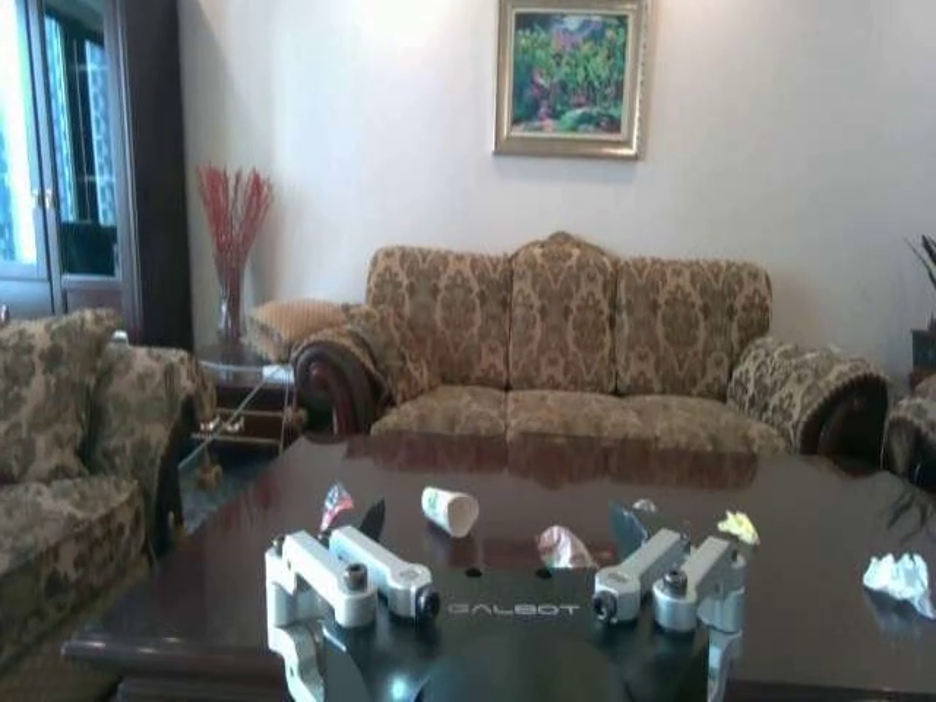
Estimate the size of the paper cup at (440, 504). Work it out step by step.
True size ≈ 12.1 cm
Endpoints: (421, 495), (475, 522)
Size in the image = √((475 − 421)² + (522 − 495)²) = 60 px
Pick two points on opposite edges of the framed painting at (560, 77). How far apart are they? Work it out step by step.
True size ≈ 78.5 cm
Endpoints: (497, 75), (643, 80)
Size in the image = √((643 − 497)² + (80 − 75)²) = 146 px
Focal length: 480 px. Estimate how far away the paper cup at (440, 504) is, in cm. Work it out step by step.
Depth = focal length × true size / size in the image = 480 × 12.1 / 60 = 96.8 cm
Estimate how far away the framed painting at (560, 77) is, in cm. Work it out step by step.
Depth = focal length × true size / size in the image = 480 × 78.5 / 146 = 258.1 cm
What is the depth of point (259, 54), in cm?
270.7
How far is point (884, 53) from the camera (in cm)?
245.5
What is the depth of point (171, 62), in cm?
264.5
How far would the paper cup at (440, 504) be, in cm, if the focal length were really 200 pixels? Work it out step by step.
Depth = focal length × true size / size in the image = 200 × 12.1 / 60 = 40.3 cm
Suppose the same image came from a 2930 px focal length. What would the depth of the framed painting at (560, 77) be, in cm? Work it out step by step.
Depth = focal length × true size / size in the image = 2930 × 78.5 / 146 = 1575.4 cm
